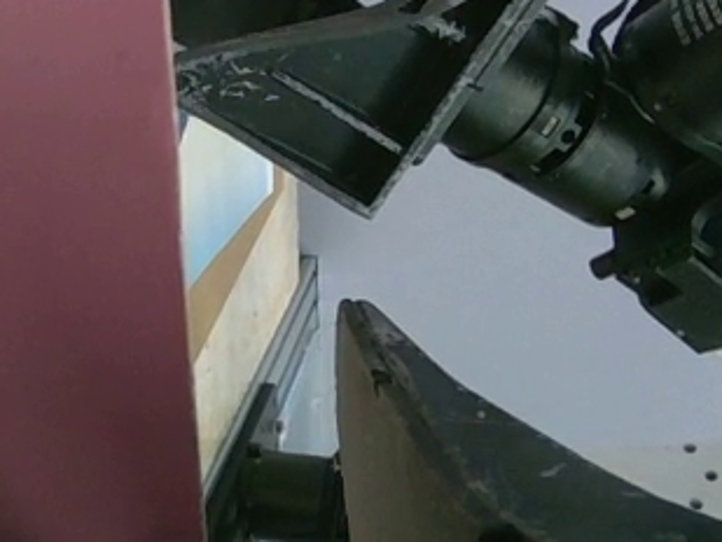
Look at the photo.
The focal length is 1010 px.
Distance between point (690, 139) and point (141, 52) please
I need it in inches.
13.2 inches
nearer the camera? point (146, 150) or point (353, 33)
Point (146, 150)
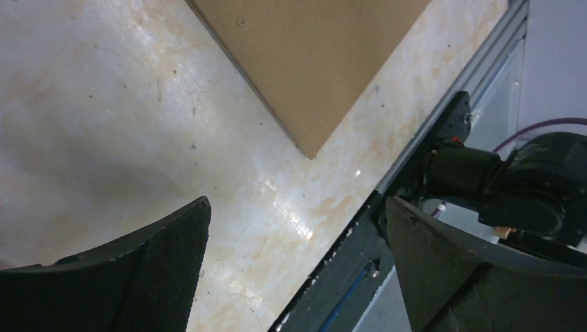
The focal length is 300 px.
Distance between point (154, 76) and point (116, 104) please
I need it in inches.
0.8 inches
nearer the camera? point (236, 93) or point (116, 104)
Point (116, 104)
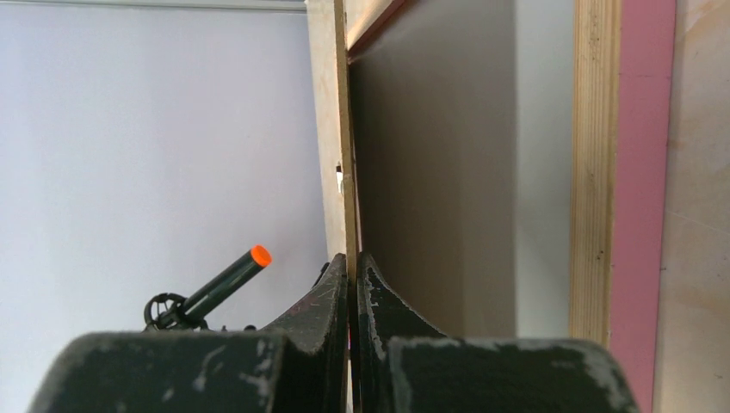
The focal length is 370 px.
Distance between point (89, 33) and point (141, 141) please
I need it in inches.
7.1 inches
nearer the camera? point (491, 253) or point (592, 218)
Point (592, 218)
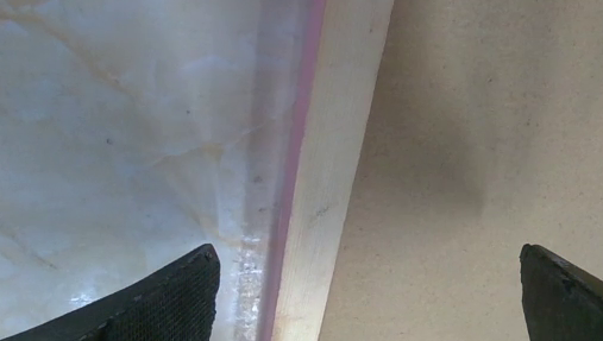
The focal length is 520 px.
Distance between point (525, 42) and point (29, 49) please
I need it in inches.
4.9 inches
